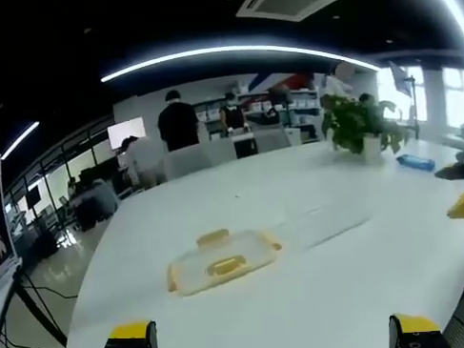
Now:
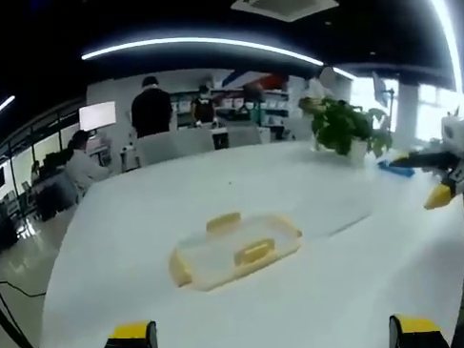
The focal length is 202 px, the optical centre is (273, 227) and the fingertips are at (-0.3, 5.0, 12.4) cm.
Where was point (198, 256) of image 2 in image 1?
[187, 268]
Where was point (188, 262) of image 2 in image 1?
[176, 273]
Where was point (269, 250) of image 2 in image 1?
[239, 264]
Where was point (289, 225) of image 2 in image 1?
[267, 240]
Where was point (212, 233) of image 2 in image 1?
[204, 247]
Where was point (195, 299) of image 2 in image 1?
[180, 303]
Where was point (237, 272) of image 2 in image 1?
[213, 281]
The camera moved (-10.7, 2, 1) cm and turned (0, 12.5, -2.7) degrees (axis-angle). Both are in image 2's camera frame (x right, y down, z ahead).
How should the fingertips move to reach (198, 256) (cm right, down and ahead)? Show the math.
In image 1: (187, 268)
Lens distortion: small
Corrected for the turn = (187, 268) rotated by (0, -12.5, 2.7) degrees = (126, 268)
Disparity in x = 126 − 198 = -72 px
Pixels from centre = 126 − 273 = -147 px
Depth = (focal length × move right − pixels from centre × move ahead) ÷ disparity = (202 × (-10.7) − (-147) × 1) ÷ (-72) = (-2161.4 − (-147)) ÷ (-72) = -2014.4 ÷ (-72) = 28.0 cm
Right of the camera ≈ -10.9 cm
Down from the camera ≈ 4.3 cm
Offset = (right, down, depth) − fingertips = (-10.9, 4.3, 28.0) − (-0.3, 5.0, 12.4) = (-10.6, -0.7, 15.6) cm
Between the fingers? no
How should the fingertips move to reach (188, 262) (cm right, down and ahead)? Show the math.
In image 1: (176, 273)
Lens distortion: large, but it has little effect on this depth
Corrected for the turn = (176, 273) rotated by (0, -12.5, 2.7) degrees = (112, 273)
Disparity in x = 112 − 188 = -76 px
Pixels from centre = 112 − 273 = -161 px
Depth = (focal length × move right − pixels from centre × move ahead) ÷ disparity = (202 × (-10.7) − (-161) × 1) ÷ (-76) = (-2161.4 − (-161)) ÷ (-76) = -2000.4 ÷ (-76) = 26.3 cm
Right of the camera ≈ -11.9 cm
Down from the camera ≈ 4.9 cm
Offset = (right, down, depth) − fingertips = (-11.9, 4.9, 26.3) − (-0.3, 5.0, 12.4) = (-11.6, -0.1, 13.9) cm
Between the fingers? no
